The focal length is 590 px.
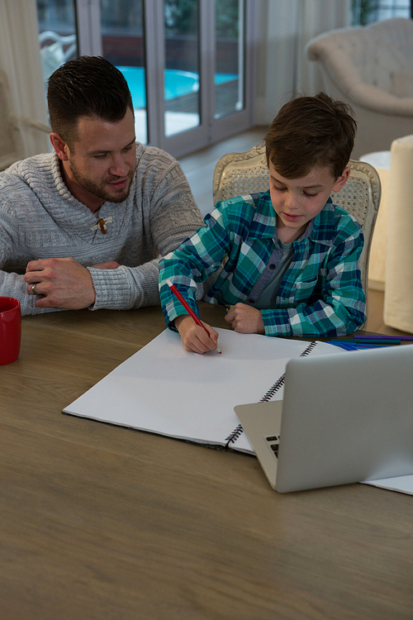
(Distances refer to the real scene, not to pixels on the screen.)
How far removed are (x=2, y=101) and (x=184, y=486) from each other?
2693mm

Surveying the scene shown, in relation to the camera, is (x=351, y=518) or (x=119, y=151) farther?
(x=119, y=151)

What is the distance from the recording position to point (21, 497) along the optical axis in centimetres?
64

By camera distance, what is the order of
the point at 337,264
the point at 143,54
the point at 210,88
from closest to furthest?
the point at 337,264 → the point at 143,54 → the point at 210,88

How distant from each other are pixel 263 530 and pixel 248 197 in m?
0.73

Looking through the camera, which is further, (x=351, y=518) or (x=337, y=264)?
(x=337, y=264)

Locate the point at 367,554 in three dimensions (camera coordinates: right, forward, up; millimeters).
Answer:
(153, 562, -232)

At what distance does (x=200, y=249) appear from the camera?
44.6 inches

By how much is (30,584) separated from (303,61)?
5826 millimetres

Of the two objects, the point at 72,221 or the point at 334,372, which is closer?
the point at 334,372

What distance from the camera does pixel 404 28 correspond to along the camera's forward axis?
15.5 ft

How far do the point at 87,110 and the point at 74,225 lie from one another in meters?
0.24

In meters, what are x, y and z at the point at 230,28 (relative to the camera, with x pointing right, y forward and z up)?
(0.22, 5.45, 2.59)

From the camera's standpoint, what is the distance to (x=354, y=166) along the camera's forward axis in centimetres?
129

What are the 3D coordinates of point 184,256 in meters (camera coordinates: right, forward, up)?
(-0.04, 1.12, 0.10)

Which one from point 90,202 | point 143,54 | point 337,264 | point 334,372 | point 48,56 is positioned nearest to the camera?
point 334,372

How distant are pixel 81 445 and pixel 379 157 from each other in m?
2.74

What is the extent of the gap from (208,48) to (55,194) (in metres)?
4.31

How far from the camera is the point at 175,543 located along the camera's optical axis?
0.57 meters

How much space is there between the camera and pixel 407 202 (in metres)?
2.15

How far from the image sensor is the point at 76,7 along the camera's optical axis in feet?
12.1

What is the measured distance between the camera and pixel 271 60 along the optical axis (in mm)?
5766

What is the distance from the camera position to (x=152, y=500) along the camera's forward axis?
0.63 metres
